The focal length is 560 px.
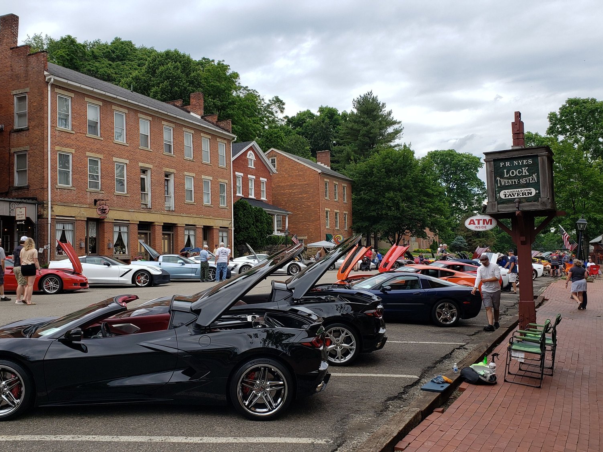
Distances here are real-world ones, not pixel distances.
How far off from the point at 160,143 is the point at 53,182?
8677 mm

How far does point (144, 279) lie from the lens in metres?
21.8

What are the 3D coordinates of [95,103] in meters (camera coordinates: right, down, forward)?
(-11.30, -6.74, 30.07)

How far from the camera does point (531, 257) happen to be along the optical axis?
34.8 ft

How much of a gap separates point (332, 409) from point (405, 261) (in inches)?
971

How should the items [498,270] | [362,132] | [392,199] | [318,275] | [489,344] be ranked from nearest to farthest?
[318,275]
[489,344]
[498,270]
[392,199]
[362,132]

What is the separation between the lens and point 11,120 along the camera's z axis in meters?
28.4

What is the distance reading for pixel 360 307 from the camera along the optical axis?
835 centimetres

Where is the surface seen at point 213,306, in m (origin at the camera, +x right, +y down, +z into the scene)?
(-0.92, 0.84, 5.76)

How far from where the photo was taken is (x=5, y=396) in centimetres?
517

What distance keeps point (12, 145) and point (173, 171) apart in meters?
10.0

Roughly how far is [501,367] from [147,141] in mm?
28947

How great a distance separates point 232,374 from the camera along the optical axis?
5468 millimetres

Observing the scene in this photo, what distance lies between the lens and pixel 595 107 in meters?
54.8

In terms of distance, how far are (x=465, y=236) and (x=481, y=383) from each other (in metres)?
71.0

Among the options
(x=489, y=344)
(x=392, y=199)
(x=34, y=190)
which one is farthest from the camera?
(x=392, y=199)

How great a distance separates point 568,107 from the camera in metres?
56.3

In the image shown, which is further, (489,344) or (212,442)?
(489,344)

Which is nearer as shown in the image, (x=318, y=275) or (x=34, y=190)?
(x=318, y=275)

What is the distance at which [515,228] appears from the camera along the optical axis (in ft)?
37.3

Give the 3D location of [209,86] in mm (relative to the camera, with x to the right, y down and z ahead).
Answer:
(-9257, -14082, 55839)

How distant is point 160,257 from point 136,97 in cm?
1350

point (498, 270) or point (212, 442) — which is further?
point (498, 270)
